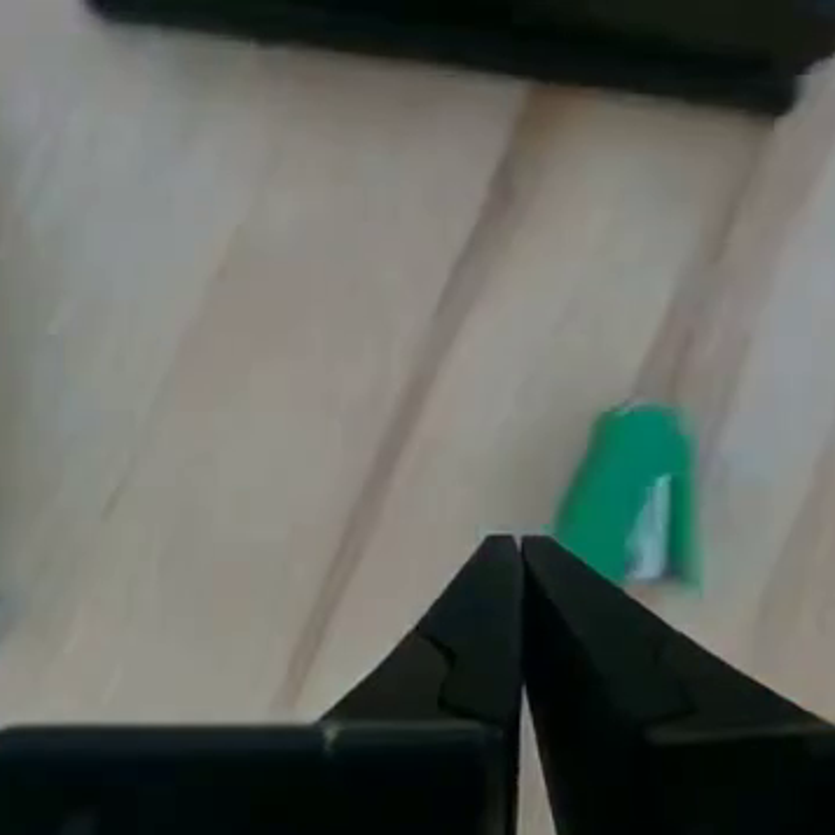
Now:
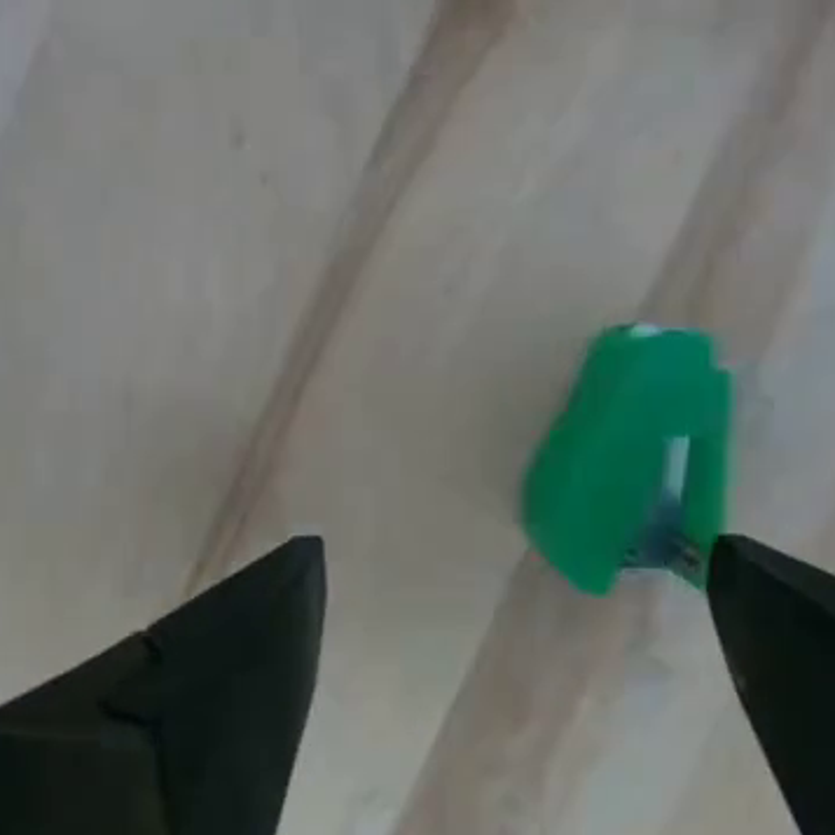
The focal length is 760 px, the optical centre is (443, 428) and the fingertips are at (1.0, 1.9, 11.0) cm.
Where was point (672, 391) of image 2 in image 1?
[648, 452]
